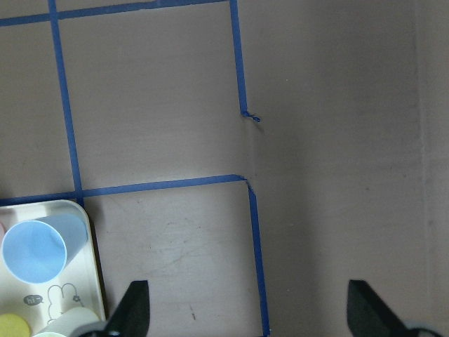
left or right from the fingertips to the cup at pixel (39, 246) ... left
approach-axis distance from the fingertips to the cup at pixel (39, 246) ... 0.265 meters
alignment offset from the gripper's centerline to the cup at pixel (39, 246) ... 0.264 meters left; 0.075 meters down
